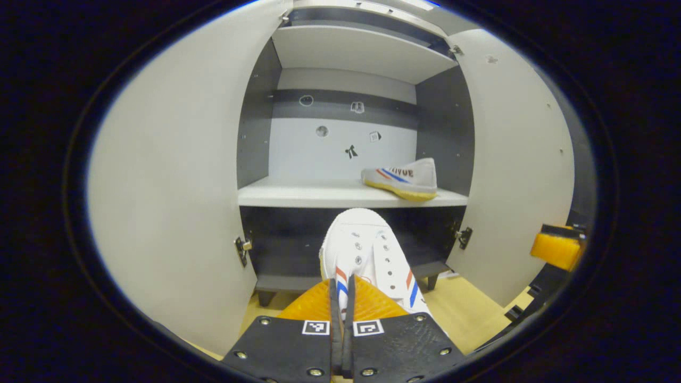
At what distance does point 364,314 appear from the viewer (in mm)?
74

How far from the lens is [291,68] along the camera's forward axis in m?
0.299

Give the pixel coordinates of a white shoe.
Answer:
[367, 255]

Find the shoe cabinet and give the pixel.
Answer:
(351,48)
